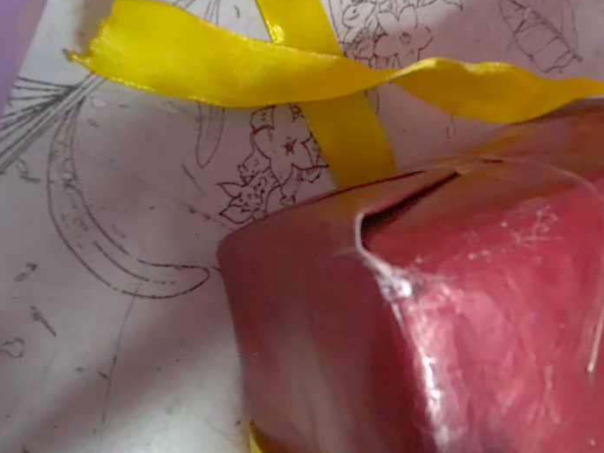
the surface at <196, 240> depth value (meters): 0.151
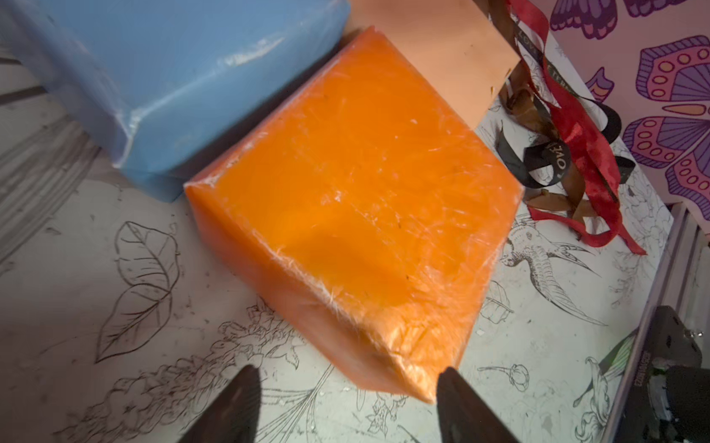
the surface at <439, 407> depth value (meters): 0.100
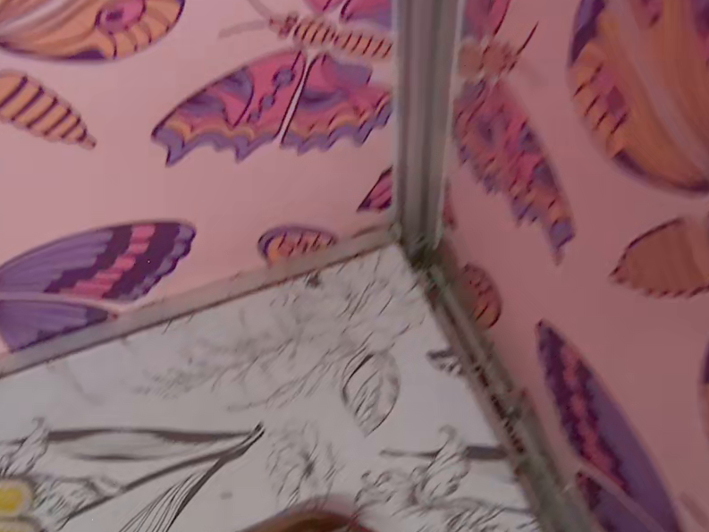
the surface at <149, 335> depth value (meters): 0.506
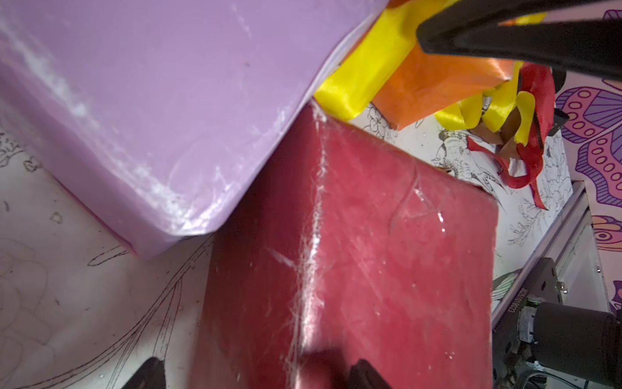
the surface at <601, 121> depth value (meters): 0.526
